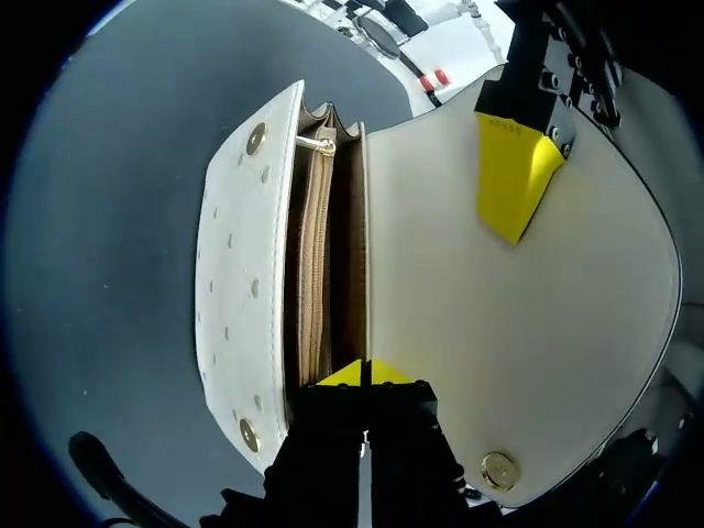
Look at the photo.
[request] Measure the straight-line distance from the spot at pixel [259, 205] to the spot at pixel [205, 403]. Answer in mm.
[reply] 190
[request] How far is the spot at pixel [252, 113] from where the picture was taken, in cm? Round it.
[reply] 19
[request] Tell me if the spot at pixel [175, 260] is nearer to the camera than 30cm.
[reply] Yes.
